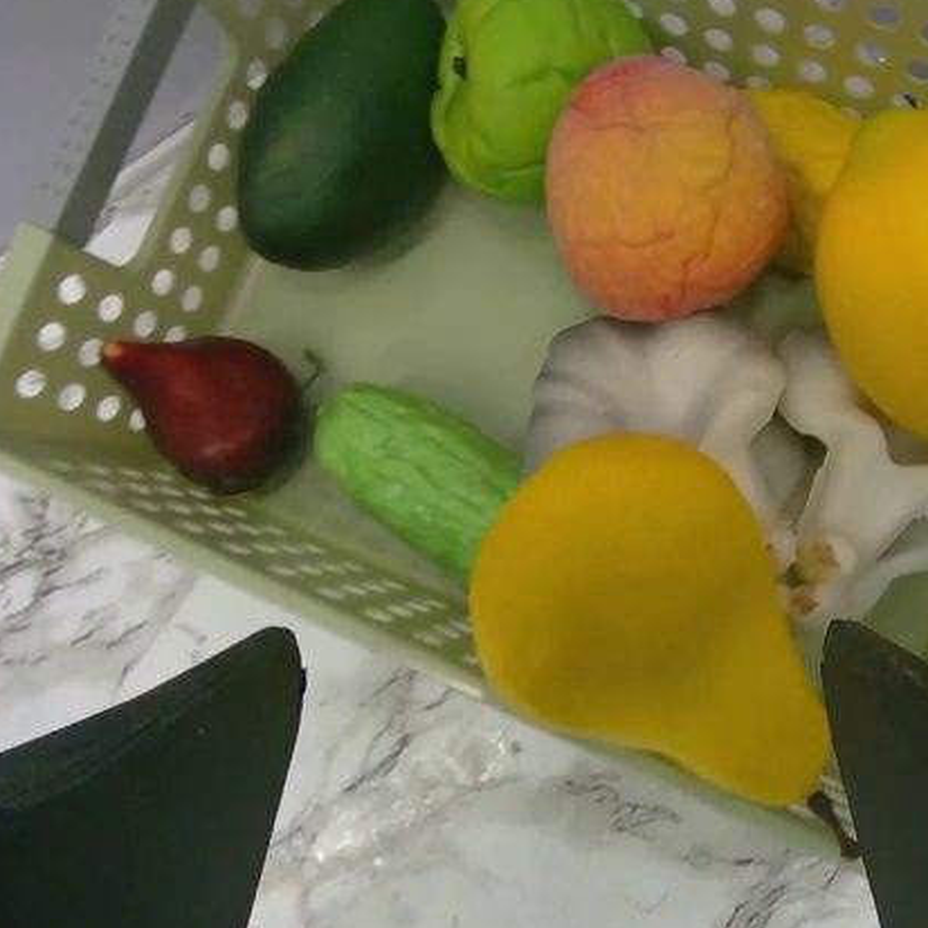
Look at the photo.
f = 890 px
end effector tip to the green gourd at 416,466 distance: 13.2 cm
end effector tip to the green fruit at 342,169 distance: 19.0 cm
